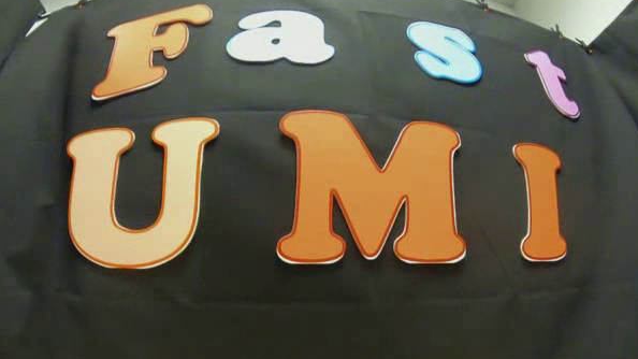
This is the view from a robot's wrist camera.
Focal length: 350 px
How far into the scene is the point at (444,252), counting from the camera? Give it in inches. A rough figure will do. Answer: 26 in.
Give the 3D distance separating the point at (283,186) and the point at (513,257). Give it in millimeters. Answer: 564 mm.
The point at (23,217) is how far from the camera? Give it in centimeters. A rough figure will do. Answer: 49 cm.
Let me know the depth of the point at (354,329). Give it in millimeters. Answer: 571 mm.
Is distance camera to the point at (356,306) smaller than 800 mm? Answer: Yes.
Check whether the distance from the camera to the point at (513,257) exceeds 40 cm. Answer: Yes.
